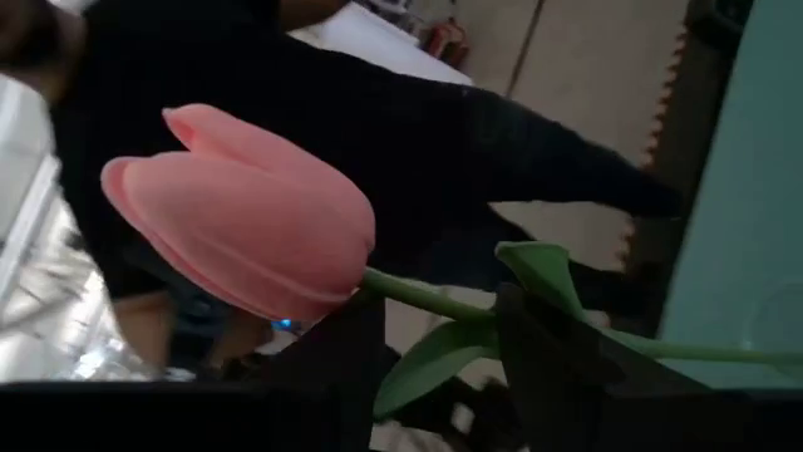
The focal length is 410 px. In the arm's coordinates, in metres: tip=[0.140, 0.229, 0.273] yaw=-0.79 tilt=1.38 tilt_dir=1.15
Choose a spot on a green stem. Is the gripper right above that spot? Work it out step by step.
Green stem: at (422, 299)
Where the gripper would land: (444, 298)
Error right in the image ≈ -0.001 m
Error up in the image ≈ -0.003 m
Image right, in the arm's axes = (cos(yaw), sin(yaw)) = (cos(-0.79), sin(-0.79)) = (0.704, -0.710)
Image up, in the arm's axes = (-sin(yaw), cos(yaw)) = (0.710, 0.704)
Move = error right × image right + error up × image up = -0.001 × (0.704, -0.710) + (-0.003) × (0.710, 0.704) = (-0.003, -0.001) m
Goal = tip + move = (0.140, 0.229) + (-0.003, -0.001) = (0.137, 0.228) m
Length of the move = √((-0.003)² + (-0.001)²) = 0.003 m
Lined up (within 0.02 m)? 0.003 < 0.02, so yes
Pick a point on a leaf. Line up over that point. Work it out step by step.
Leaf: at (461, 340)
Where the gripper would land: (444, 298)
Error right in the image ≈ -0.007 m (measured parallel to the ground, though from here the point appears right of the landing spot)
Error up in the image ≈ -0.007 m
Image right, in the arm's axes = (cos(yaw), sin(yaw)) = (cos(-0.79), sin(-0.79)) = (0.704, -0.710)
Image up, in the arm's axes = (-sin(yaw), cos(yaw)) = (0.710, 0.704)
Move = error right × image right + error up × image up = -0.007 × (0.704, -0.710) + (-0.007) × (0.710, 0.704) = (-0.010, 0.000) m
Goal = tip + move = (0.140, 0.229) + (-0.010, 0.000) = (0.130, 0.229) m
Length of the move = √((-0.010)² + 0.000²) = 0.010 m
Lined up before the move (within 0.02 m)? 0.010 < 0.02, so yes
